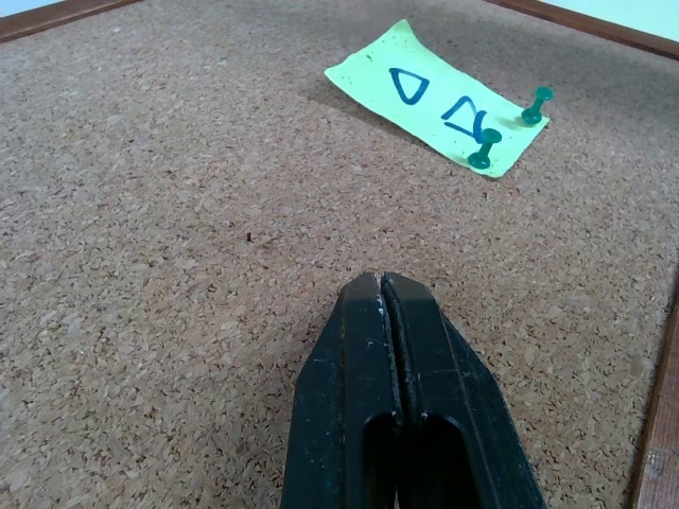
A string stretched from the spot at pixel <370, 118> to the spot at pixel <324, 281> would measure 8.0 cm.
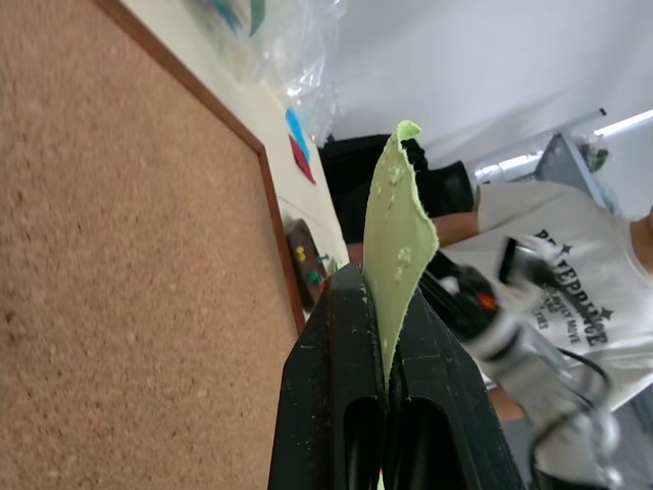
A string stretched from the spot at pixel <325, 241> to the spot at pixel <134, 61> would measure 37.7 cm.
